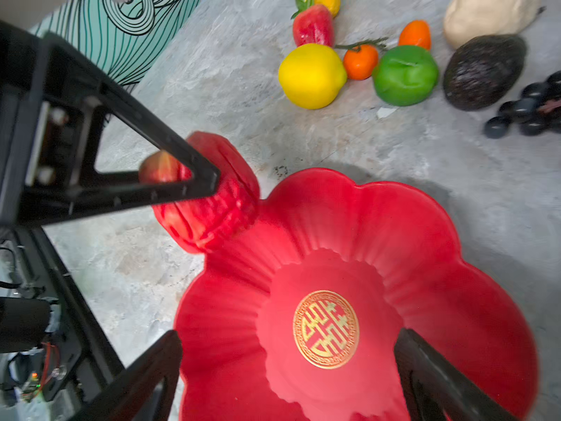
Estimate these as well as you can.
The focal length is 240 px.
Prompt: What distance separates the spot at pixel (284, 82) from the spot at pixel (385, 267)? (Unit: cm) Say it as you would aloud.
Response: twenty-three centimetres

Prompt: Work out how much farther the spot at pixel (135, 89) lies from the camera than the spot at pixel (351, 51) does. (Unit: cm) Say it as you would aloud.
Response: twenty-six centimetres

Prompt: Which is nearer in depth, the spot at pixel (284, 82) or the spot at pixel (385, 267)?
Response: the spot at pixel (385, 267)

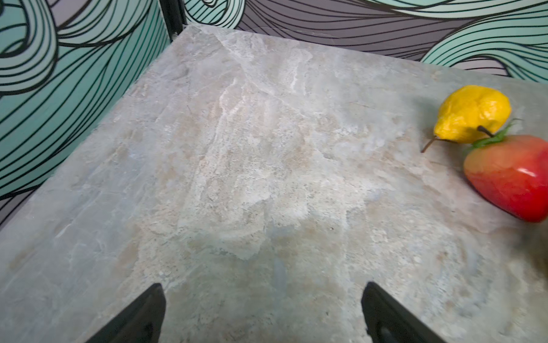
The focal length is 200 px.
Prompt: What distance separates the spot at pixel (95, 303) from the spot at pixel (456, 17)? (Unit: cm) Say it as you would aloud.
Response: fifty-four centimetres

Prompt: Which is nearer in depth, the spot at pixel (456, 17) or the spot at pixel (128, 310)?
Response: the spot at pixel (128, 310)

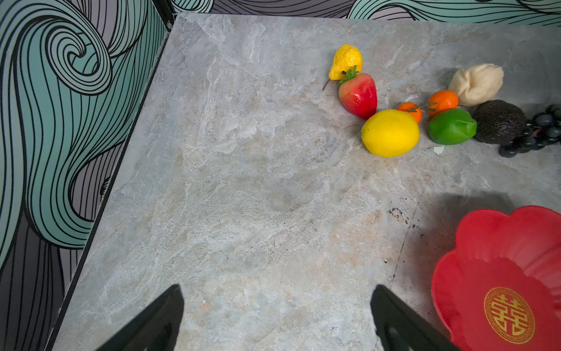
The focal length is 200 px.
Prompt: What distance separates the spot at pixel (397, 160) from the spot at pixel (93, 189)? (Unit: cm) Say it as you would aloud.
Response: fifty-four centimetres

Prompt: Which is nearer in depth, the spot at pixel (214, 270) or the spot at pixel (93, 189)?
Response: the spot at pixel (214, 270)

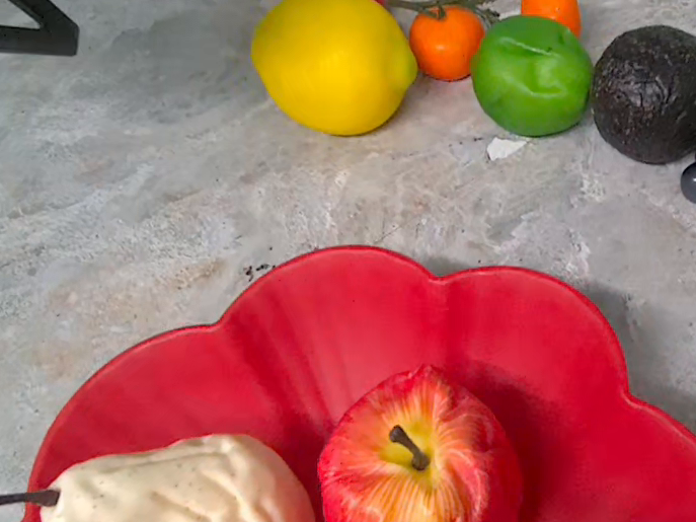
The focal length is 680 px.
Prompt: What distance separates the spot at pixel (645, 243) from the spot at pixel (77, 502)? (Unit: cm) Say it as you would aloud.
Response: twenty-four centimetres

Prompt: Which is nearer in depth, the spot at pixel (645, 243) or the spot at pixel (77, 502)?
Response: the spot at pixel (77, 502)

